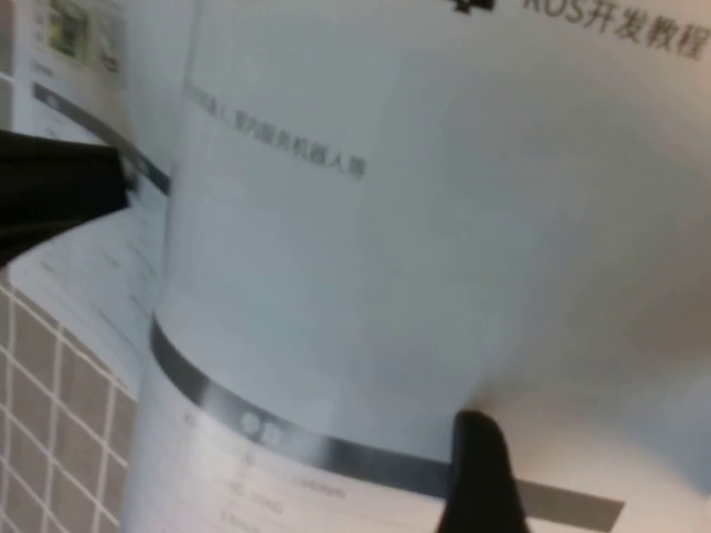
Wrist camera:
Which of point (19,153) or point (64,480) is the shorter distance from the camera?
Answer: Point (19,153).
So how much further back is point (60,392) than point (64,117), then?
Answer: 71 mm.
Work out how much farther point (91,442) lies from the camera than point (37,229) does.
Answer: 127 mm.
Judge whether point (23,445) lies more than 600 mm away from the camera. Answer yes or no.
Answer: No.
